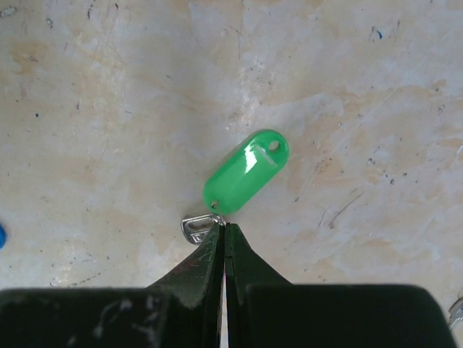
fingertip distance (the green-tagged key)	3.7 cm
